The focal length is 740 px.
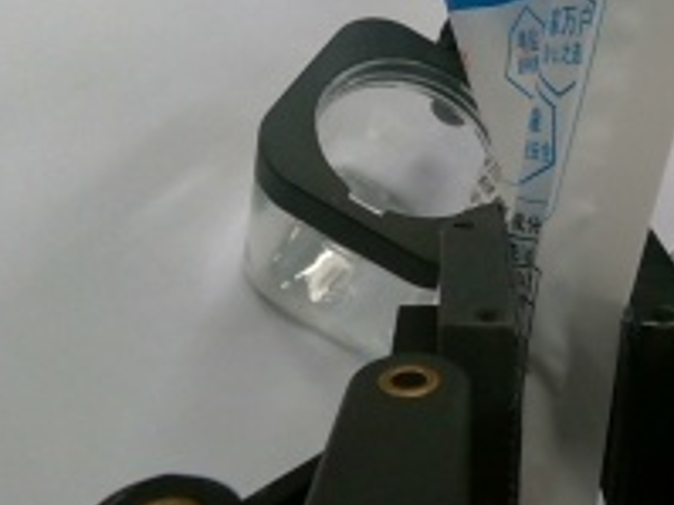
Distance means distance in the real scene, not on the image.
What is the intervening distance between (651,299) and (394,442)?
35mm

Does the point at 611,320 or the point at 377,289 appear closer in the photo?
the point at 611,320

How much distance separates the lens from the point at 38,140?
0.288 metres

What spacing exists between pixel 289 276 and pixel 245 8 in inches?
5.85

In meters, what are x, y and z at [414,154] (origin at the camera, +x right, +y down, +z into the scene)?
(0.034, -0.042, 0.313)

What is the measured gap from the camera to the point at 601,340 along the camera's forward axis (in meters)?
0.081

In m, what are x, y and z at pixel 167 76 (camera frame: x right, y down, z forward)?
(-0.066, -0.071, 0.312)

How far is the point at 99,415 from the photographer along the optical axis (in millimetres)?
244

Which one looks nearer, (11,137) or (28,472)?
(28,472)

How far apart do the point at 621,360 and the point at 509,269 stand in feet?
0.063

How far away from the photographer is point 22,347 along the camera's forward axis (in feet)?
0.824

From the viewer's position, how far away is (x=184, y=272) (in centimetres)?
27.1

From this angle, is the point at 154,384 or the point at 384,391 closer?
the point at 384,391

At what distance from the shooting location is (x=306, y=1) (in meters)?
0.346

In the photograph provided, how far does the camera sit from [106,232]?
0.902 ft

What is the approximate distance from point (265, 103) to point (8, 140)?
9.4 cm

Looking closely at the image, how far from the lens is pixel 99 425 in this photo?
24.2 centimetres
